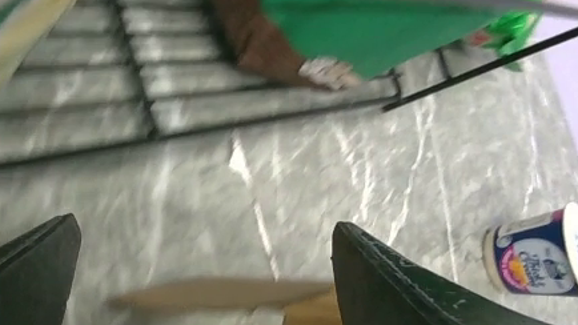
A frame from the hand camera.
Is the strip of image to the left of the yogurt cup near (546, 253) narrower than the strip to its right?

no

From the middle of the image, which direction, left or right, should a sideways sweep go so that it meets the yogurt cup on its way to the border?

right

